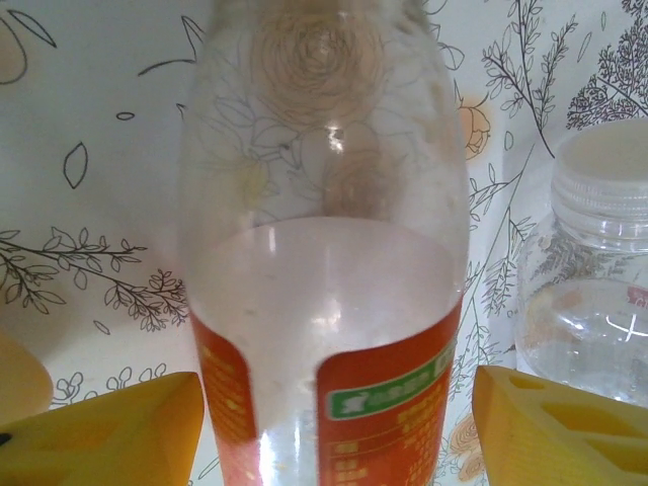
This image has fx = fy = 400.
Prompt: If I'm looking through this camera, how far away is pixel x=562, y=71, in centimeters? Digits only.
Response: 13

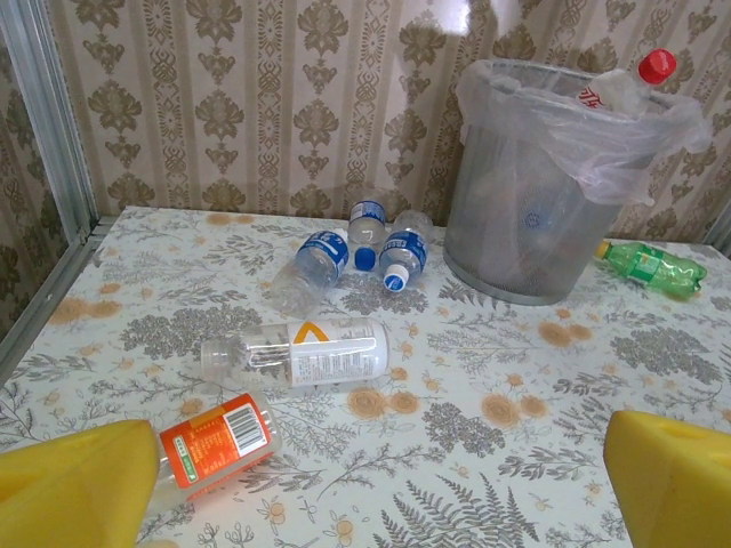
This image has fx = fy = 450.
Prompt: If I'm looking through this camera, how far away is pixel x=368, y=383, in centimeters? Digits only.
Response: 49

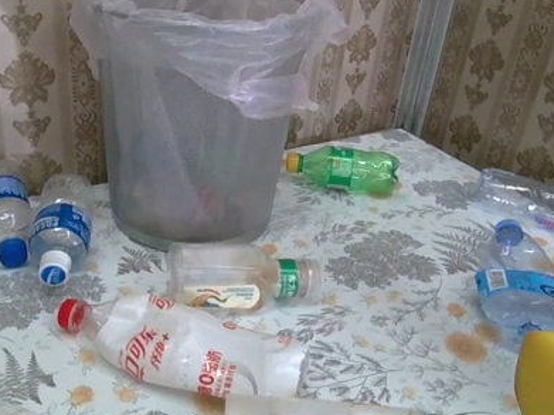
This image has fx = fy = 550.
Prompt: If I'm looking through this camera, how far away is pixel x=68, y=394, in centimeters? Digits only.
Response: 47

